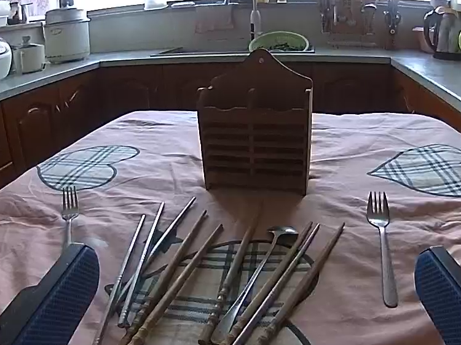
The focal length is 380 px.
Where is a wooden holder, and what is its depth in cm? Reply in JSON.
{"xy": [255, 110], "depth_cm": 47.7}
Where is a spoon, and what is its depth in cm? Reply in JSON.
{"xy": [276, 232], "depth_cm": 39.6}
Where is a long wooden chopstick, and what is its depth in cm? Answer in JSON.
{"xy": [269, 332], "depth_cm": 26.4}
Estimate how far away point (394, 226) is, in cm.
40.7
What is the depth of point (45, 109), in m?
1.411
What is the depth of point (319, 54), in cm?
167.6
